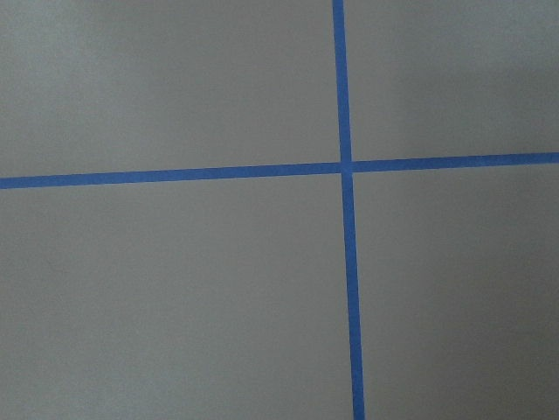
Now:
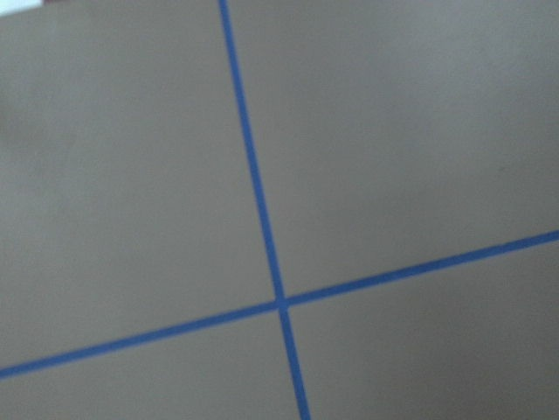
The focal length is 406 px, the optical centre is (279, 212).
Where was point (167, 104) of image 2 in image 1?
out of view
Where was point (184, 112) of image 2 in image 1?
out of view
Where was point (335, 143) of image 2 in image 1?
[415, 32]
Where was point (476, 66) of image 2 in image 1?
out of view
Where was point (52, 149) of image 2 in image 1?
out of view
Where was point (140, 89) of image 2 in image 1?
out of view
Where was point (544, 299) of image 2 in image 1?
out of view
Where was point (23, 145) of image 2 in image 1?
out of view
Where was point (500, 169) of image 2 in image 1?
out of view
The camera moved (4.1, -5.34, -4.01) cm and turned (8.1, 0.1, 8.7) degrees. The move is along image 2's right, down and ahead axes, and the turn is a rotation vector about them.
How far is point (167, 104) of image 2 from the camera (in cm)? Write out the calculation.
Match in image 1: out of view, so can't triangulate
Depth by eye ~ 44.0 cm
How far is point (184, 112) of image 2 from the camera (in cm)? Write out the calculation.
Match in image 1: out of view, so can't triangulate
Depth by eye ~ 43.8 cm
